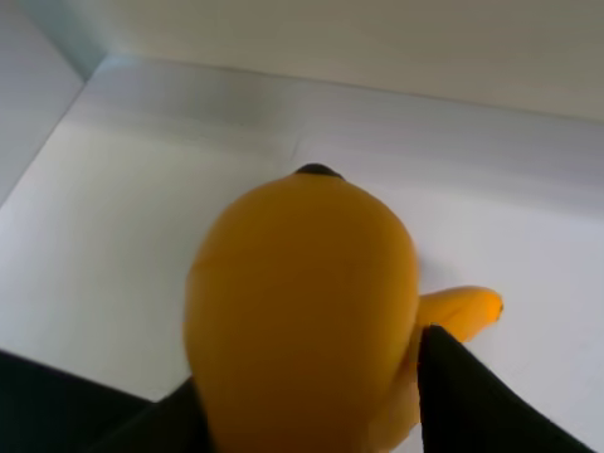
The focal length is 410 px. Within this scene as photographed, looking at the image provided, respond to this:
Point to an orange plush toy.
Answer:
[302,302]

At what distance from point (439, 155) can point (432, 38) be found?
0.191ft

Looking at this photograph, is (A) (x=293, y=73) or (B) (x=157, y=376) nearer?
(B) (x=157, y=376)

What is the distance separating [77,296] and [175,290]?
0.05 m

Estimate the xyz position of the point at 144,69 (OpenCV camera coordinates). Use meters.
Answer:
(-0.107, -0.106, 0.280)

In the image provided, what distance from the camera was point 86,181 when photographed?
244 mm

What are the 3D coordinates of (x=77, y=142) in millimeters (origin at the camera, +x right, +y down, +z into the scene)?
(-140, -52, 259)

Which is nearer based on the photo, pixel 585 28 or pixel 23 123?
pixel 585 28

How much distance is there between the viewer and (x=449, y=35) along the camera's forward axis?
0.20m

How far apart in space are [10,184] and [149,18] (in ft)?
0.42

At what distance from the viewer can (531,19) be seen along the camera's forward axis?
17.5 centimetres

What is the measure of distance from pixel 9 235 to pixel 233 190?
0.13 meters

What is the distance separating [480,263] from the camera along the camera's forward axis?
185mm

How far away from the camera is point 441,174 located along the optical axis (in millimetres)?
210

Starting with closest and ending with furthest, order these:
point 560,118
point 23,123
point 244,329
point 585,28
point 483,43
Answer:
1. point 244,329
2. point 585,28
3. point 483,43
4. point 560,118
5. point 23,123

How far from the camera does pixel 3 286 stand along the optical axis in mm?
219

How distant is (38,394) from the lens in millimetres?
191

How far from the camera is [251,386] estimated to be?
0.07 metres
